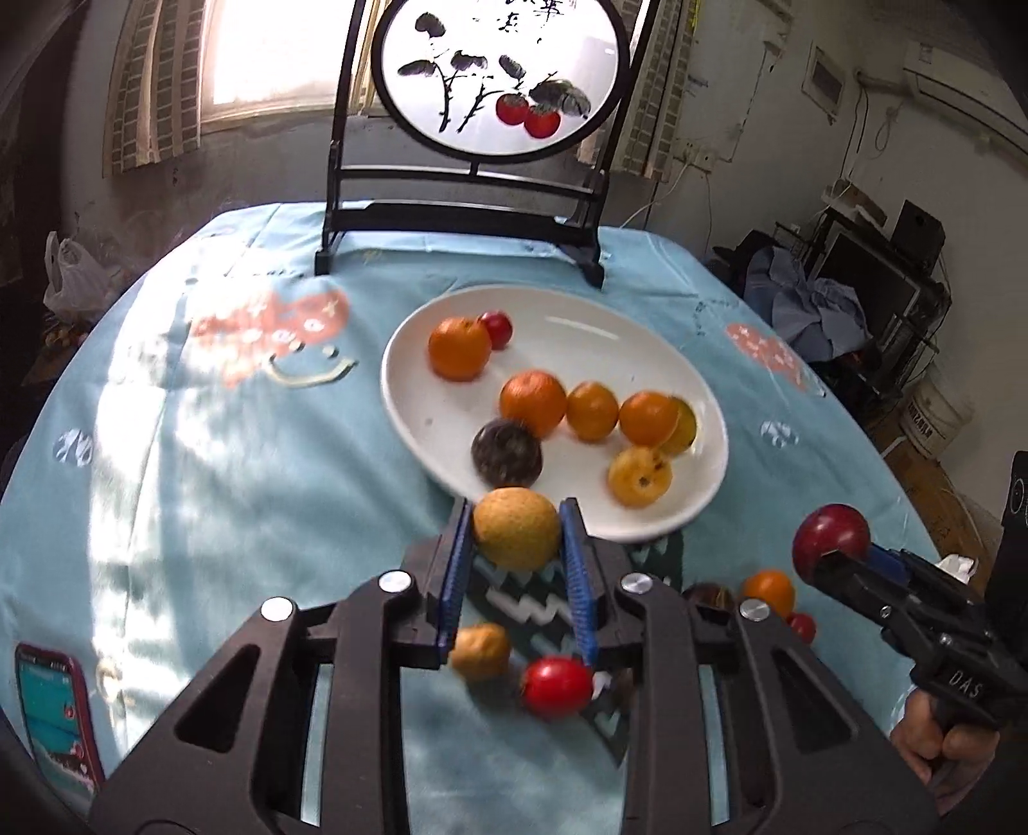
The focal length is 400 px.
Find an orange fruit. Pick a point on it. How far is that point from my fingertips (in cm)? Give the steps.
Where the fingertips would meet: pixel (513, 510), depth ≈ 13.1 cm
Orange fruit: pixel (458, 343), depth ≈ 27.1 cm
Ahead = object depth - fingertip depth = 27.1 - 13.1 = 14.0 cm
Right of the fingertips ≈ -3.8 cm
Down from the fingertips ≈ -7.9 cm
Total distance = √(ahead² + right² + down²) = √(14.0² + (-3.8)² + (-7.9)²) = 16.5 cm
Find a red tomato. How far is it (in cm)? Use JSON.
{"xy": [554, 685], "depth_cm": 13.8}
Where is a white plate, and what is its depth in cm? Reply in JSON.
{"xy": [569, 337], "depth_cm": 36.0}
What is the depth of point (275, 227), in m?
0.463
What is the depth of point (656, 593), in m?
0.072
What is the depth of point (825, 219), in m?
1.085
